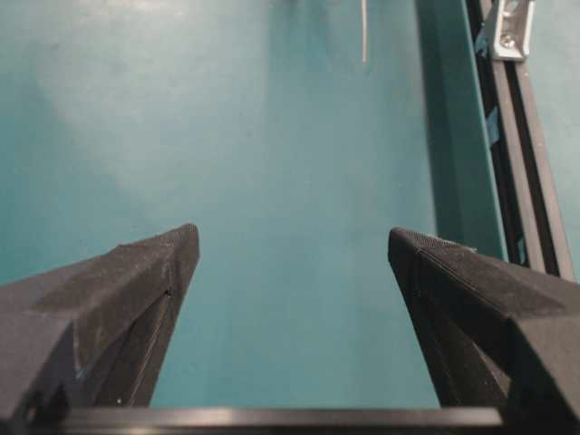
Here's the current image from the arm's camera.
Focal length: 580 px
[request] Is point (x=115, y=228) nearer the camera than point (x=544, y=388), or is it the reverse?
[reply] point (x=544, y=388)
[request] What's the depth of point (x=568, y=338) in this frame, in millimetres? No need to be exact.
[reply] 90 millimetres
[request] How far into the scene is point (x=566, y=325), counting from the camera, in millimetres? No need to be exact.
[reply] 91 millimetres
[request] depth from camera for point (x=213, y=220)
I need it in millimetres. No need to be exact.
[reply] 292 millimetres
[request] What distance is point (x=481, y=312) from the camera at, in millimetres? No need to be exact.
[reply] 107 millimetres
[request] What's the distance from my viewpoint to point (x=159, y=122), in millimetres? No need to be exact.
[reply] 321 millimetres
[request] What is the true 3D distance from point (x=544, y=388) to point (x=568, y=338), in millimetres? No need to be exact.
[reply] 9 millimetres
